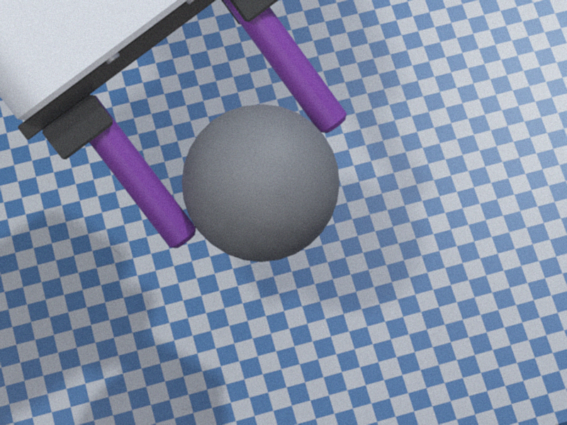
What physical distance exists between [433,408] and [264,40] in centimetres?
19.0

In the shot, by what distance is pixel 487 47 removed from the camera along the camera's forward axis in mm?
644

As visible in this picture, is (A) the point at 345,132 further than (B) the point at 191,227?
Yes

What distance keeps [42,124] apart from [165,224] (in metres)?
0.055

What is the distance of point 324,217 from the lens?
0.481 m

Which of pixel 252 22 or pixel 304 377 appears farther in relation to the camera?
pixel 304 377

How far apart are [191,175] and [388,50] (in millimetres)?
195

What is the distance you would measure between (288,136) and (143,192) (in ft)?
0.179

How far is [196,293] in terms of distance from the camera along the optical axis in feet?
1.966

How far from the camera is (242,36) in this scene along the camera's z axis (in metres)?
0.644

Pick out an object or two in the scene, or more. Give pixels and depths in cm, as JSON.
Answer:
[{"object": "ball", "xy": [260, 183], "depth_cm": 46.4}]

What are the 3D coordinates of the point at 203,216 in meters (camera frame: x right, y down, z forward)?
(-0.028, 0.001, 0.476)

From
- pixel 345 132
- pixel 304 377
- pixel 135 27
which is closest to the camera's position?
pixel 135 27

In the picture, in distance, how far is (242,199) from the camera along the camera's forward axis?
1.527 feet

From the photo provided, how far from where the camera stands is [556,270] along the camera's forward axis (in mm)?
606

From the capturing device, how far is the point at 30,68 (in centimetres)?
44.8

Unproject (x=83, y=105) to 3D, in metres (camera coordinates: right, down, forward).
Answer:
(-0.068, -0.037, 0.468)

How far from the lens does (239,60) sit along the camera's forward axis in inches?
25.18
